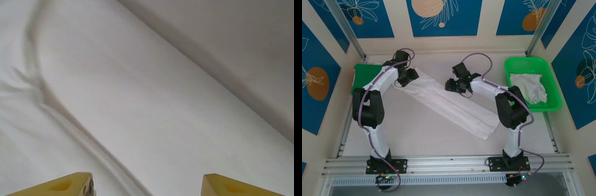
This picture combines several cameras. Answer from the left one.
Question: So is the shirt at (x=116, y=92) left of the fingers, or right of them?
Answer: Left.

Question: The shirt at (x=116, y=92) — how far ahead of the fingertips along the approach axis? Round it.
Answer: 9 cm.

